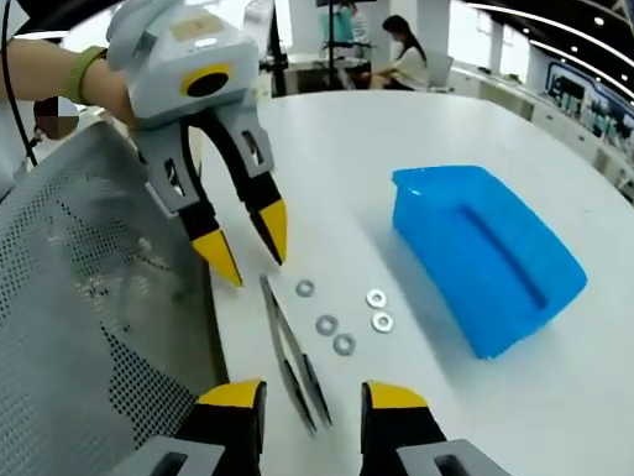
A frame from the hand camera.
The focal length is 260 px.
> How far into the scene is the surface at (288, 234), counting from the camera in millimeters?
238 mm
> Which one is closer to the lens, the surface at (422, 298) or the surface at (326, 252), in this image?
The surface at (422, 298)
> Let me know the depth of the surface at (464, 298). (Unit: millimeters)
156 mm
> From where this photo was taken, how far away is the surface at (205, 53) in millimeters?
94 mm
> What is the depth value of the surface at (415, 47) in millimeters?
1535 mm
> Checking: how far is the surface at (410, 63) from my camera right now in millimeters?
1630 mm
